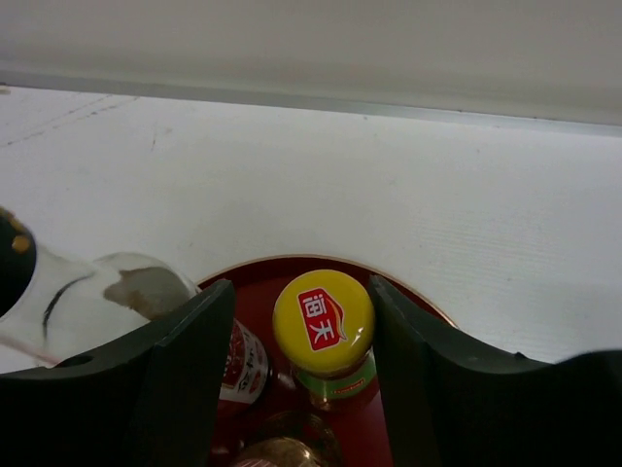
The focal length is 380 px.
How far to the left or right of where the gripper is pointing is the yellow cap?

Right: 0.8 cm

